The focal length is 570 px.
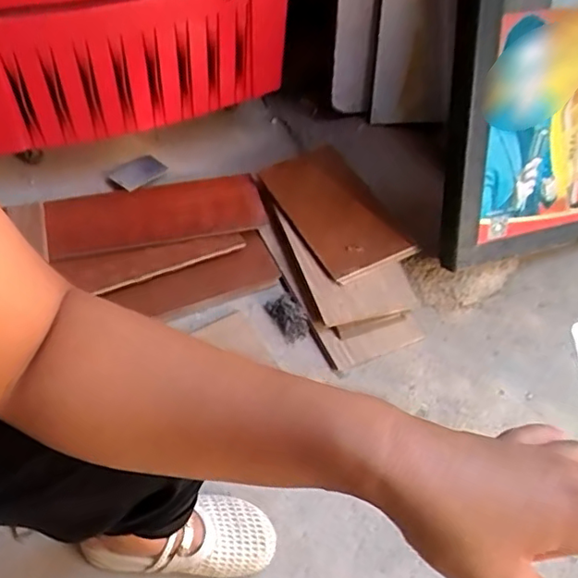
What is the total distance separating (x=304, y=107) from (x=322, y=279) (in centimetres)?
45.3

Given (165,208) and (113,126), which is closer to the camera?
(113,126)

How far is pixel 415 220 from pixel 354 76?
336 mm

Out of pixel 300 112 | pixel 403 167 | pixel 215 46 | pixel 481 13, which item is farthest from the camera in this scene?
pixel 300 112

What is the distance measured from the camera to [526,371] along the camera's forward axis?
3.062 ft

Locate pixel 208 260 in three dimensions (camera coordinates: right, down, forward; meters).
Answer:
(-0.150, -0.052, 1.051)

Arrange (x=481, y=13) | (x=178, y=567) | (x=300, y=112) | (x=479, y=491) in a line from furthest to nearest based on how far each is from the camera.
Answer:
(x=300, y=112) → (x=481, y=13) → (x=178, y=567) → (x=479, y=491)

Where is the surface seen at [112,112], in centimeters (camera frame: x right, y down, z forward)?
(-30.2, -30.0, 97.6)

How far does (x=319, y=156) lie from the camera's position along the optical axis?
115.2cm

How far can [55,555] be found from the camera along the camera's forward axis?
0.712 metres

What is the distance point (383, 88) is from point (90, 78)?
0.598 meters

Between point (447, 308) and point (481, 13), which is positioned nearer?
point (481, 13)

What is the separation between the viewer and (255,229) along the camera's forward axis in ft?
3.439

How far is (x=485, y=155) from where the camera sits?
0.884 metres

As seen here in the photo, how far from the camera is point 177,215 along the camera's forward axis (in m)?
1.092

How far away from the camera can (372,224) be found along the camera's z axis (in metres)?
1.058

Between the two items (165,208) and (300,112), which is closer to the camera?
(165,208)

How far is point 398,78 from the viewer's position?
1.213 metres

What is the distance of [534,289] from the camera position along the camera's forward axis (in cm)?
104.1

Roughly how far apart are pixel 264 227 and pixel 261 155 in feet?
0.692

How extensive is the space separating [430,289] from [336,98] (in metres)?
0.462

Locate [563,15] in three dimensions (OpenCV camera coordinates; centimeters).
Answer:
(39.6, -39.5, 89.4)

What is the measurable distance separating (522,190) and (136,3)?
0.671m
